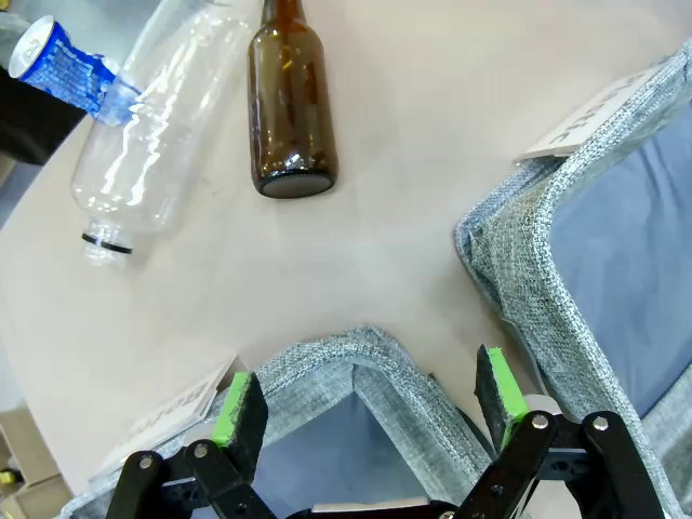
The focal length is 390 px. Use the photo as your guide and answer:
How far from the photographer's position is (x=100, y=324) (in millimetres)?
285

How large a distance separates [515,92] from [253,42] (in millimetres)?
192

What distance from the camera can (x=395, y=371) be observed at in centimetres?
17.3

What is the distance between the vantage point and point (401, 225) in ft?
0.83

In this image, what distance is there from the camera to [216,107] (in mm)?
285

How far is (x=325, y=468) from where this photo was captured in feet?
0.79

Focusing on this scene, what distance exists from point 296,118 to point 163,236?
141 mm

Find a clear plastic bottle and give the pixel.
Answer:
[151,120]

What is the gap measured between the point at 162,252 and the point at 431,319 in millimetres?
205

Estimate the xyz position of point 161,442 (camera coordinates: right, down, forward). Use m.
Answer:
(-0.100, 0.095, 0.180)

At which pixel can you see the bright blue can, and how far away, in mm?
[61, 60], 198 mm

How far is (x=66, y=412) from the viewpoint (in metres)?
0.29

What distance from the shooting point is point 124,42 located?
319 millimetres

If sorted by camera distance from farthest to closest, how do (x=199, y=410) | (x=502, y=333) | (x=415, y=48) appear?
(x=415, y=48)
(x=502, y=333)
(x=199, y=410)

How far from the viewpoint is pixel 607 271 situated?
8.67 inches

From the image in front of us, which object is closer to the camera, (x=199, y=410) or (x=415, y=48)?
(x=199, y=410)

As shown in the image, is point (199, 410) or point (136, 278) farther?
point (136, 278)

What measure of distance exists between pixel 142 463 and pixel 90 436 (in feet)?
0.93

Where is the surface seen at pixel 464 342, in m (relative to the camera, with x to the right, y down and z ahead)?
(0.075, 0.049, 0.239)
